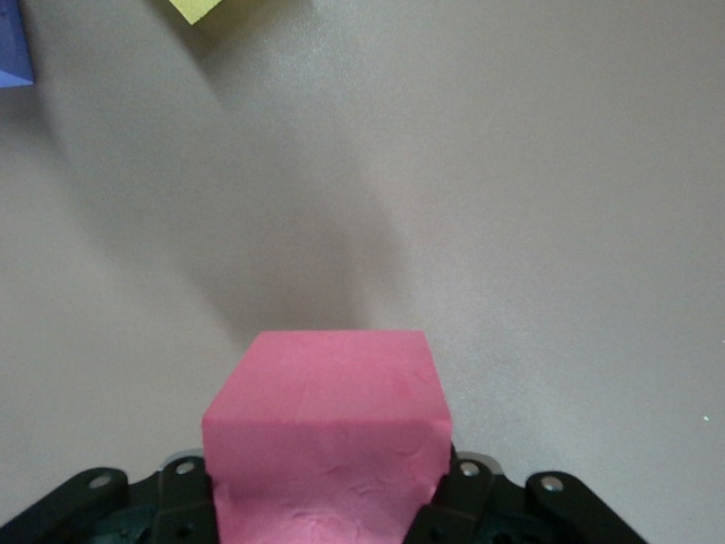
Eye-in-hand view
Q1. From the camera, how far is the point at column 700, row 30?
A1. 20.6 centimetres

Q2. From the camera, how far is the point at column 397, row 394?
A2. 11.6 centimetres

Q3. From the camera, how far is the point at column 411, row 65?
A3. 20.8 centimetres

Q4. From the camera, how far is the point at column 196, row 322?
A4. 22.7 centimetres

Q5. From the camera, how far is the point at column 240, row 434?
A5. 10.4 centimetres

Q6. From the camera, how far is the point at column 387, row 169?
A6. 21.6 centimetres

